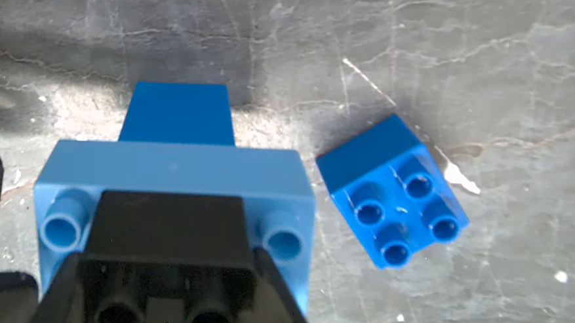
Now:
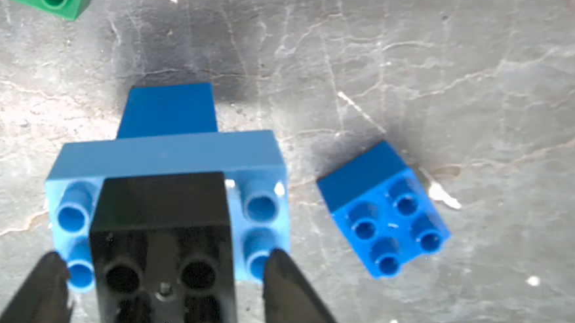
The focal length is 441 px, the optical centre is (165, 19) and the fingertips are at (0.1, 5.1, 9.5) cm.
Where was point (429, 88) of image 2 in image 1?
[448, 54]
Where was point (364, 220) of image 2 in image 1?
[369, 203]
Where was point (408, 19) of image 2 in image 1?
out of view
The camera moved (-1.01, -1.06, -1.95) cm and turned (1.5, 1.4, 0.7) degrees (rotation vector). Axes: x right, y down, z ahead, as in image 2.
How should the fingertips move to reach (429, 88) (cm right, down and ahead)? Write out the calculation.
Match in image 1: (448, 54)
Lens distortion: small, but non-square pixels can throw off triangulation
Depth by eye ≈ 16.5 cm
Right of the camera ≈ 9.9 cm
Down from the camera ≈ 2.4 cm
Offset = (right, down, depth) - fingertips = (9.9, 2.4, 16.5) - (0.1, 5.1, 9.5) = (9.8, -2.7, 7.0) cm
Between the fingers? no
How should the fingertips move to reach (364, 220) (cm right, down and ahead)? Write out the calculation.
Match in image 1: (369, 203)
Lens distortion: small
Corrected for the turn = (369, 203) rotated by (-1.5, -1.4, -0.7) degrees = (361, 212)
Shift in y = 212 - 220 = -8 px, too small to triangulate
Depth by eye ≈ 15.3 cm
Right of the camera ≈ 6.9 cm
Down from the camera ≈ 6.5 cm
Offset = (right, down, depth) - fingertips = (6.9, 6.5, 15.3) - (0.1, 5.1, 9.5) = (6.8, 1.4, 5.8) cm
Between the fingers? no
